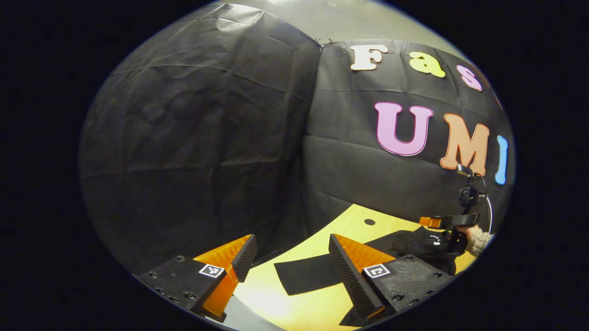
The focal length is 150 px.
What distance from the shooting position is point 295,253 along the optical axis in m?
0.343

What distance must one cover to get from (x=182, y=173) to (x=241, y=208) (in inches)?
11.74

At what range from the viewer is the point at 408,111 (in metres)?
0.535

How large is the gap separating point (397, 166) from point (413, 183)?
0.134 metres

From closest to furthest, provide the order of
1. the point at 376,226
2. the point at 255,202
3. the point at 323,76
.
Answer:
the point at 376,226 → the point at 255,202 → the point at 323,76

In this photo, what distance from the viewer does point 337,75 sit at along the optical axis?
830 mm

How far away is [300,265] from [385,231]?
0.368 m

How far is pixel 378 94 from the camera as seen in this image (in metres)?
0.650

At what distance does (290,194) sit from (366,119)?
0.668 metres

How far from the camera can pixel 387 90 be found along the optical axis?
602 millimetres

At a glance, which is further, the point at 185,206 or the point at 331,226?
the point at 331,226

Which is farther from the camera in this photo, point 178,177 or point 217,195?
point 217,195

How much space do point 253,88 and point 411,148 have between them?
31.19 inches

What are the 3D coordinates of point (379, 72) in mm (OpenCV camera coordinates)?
(539, -681, 612)

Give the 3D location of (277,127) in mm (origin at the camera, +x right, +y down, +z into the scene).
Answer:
(-80, -217, 667)

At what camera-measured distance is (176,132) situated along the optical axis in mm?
311

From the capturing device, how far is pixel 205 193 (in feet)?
1.381

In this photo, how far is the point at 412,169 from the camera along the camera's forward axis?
538 millimetres

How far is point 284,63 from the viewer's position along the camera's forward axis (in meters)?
0.622

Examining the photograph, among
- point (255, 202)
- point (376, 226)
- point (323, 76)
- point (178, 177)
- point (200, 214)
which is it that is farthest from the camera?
point (323, 76)

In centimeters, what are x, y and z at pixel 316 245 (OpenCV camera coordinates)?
(6.6, 27.0, 38.3)

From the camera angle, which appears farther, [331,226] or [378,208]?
[378,208]

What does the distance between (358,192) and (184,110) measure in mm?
879
